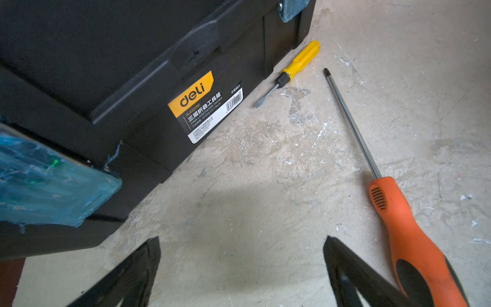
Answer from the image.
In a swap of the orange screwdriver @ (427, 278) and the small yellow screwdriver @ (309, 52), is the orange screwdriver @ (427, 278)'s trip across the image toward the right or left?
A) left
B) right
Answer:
A
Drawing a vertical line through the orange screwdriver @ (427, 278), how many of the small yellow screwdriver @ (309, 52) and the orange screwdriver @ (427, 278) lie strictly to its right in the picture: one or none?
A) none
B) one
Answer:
A
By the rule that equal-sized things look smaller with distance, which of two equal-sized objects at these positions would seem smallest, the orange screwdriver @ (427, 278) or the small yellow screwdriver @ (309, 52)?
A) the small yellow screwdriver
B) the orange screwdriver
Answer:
A
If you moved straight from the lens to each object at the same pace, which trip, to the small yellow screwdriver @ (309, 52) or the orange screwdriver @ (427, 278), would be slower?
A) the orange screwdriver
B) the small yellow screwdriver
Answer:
B
